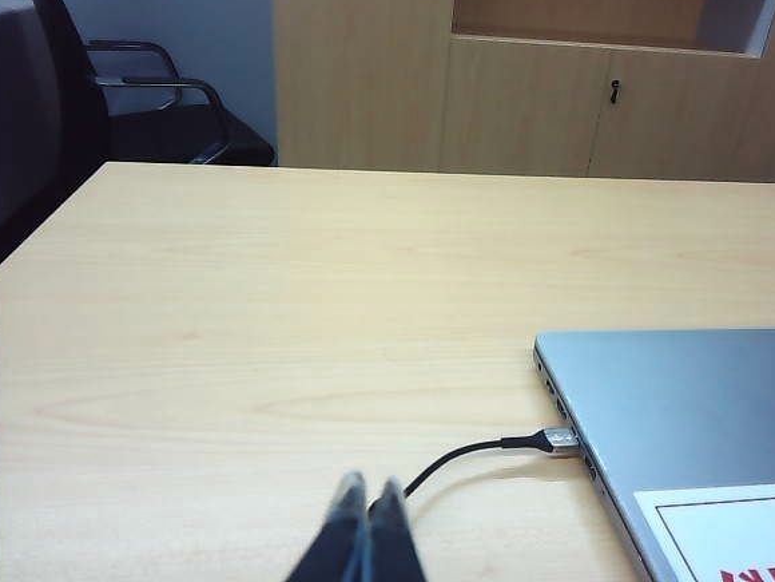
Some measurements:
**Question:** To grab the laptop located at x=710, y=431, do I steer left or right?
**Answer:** right

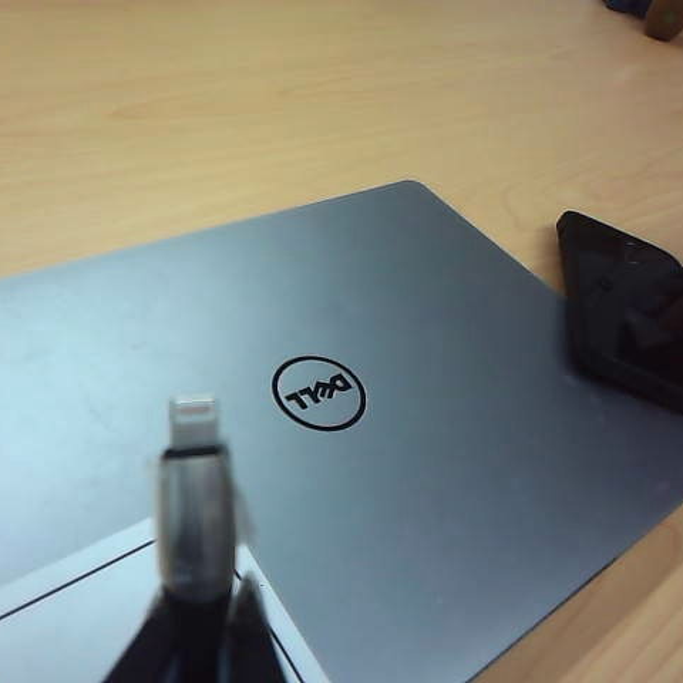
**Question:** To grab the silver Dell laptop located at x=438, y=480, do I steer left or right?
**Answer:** right

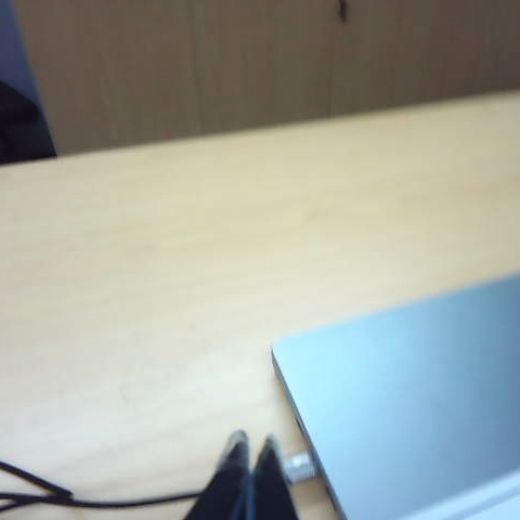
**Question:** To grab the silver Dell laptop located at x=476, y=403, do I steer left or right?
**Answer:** right

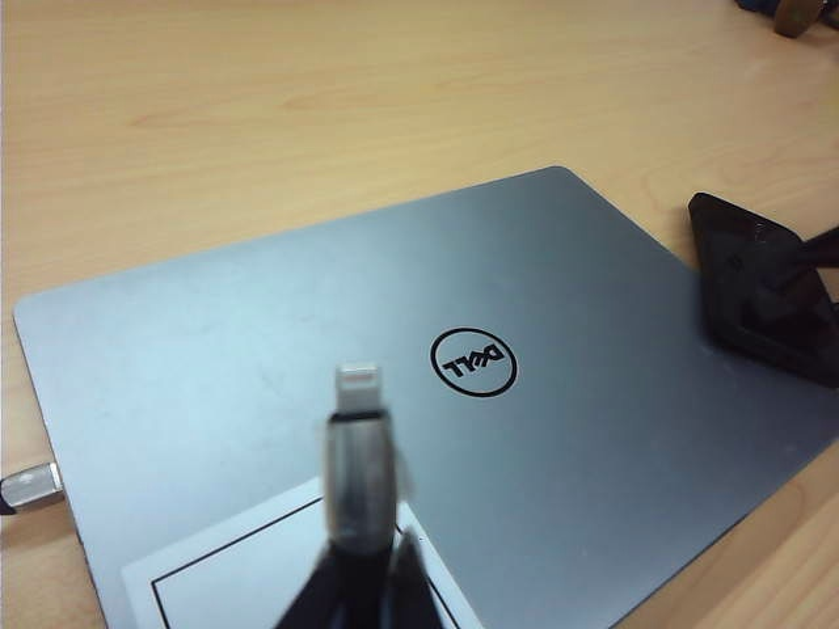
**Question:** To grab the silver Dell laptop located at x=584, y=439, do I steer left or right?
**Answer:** right

